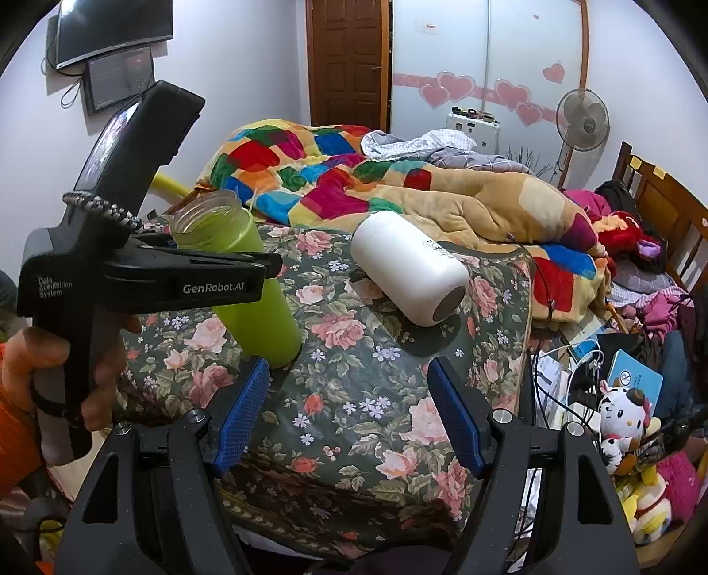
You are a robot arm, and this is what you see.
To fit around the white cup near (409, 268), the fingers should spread 0.080 m.
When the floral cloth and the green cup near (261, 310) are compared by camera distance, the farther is the floral cloth.
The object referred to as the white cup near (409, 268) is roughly 0.145 m long.
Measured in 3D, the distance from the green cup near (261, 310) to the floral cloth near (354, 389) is 0.122 m.
